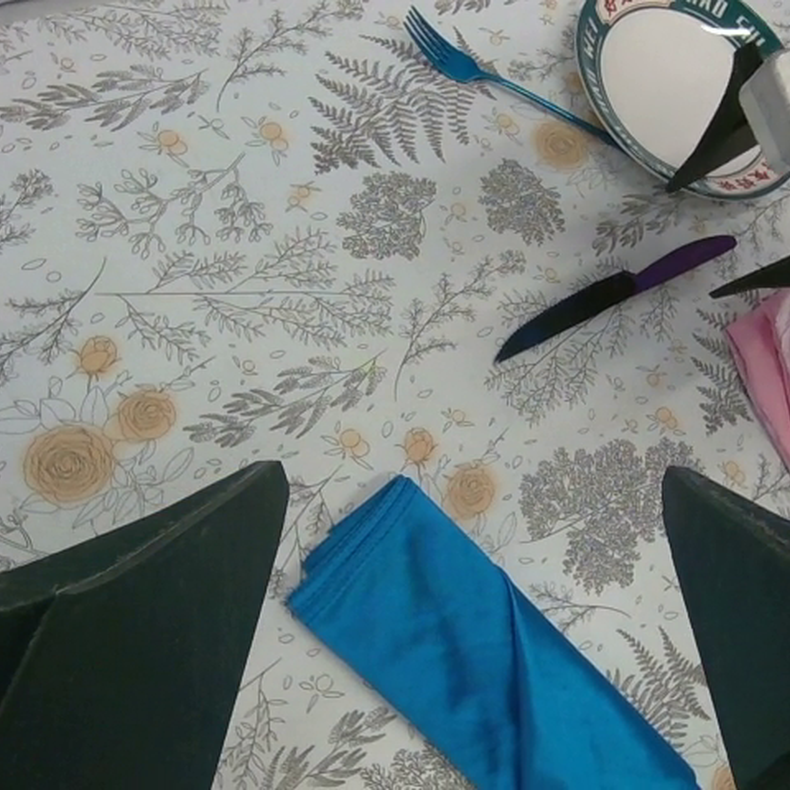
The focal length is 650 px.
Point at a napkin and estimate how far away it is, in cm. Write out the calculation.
Location: (400, 593)
Endpoints: (432, 743), (548, 622)
Apparent size = √((548 − 432)² + (743 − 622)²) = 168 px
Actual size ≈ 8.5 cm
Distance from the camera = focal length × actual size ÷ apparent size = 650 × 8.5 ÷ 168 = 32.9 cm
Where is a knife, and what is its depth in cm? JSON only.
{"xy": [609, 292], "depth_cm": 42.9}
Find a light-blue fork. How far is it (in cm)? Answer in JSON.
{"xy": [455, 65], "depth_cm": 43.6}
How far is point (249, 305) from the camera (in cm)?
35.8
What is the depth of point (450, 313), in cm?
39.3
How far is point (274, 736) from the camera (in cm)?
31.0
